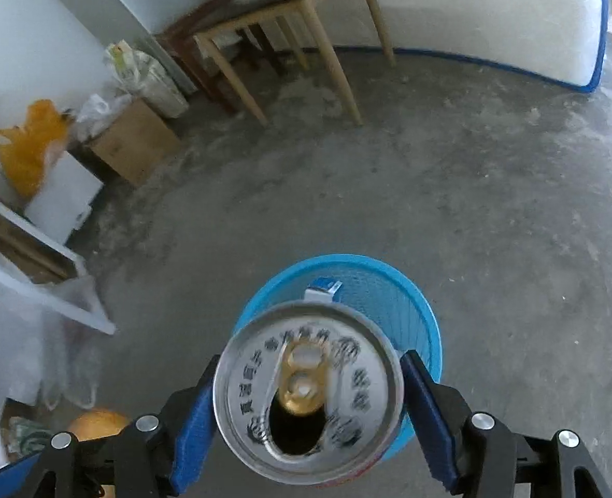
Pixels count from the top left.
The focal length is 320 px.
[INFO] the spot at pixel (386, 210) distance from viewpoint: 64 centimetres.
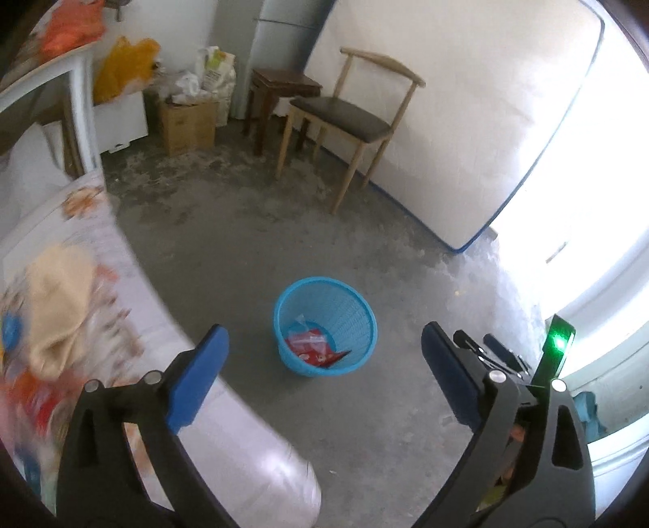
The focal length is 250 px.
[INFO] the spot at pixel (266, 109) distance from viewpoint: 105 centimetres.
